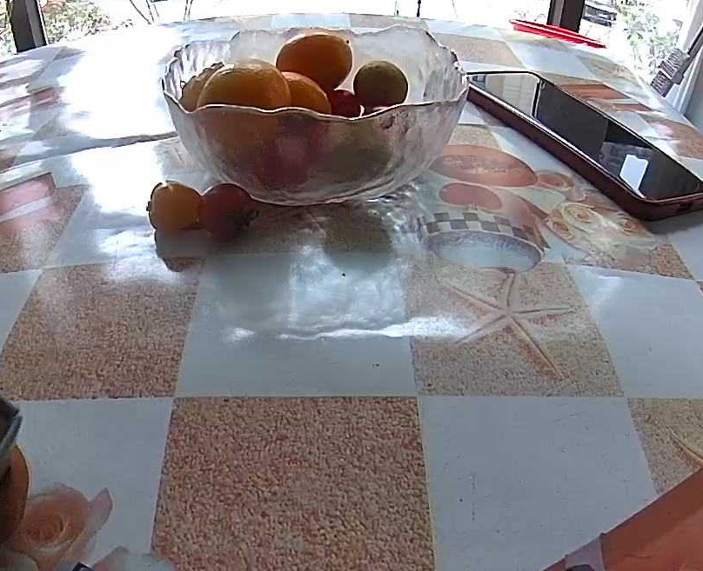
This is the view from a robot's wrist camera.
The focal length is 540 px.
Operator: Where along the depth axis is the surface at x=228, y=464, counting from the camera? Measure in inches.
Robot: 5 in.
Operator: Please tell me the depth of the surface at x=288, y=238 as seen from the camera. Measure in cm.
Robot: 20 cm.
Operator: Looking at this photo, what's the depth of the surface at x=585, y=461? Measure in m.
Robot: 0.13 m.
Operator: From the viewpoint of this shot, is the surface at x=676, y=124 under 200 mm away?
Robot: No.
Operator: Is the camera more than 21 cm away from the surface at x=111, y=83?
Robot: Yes.
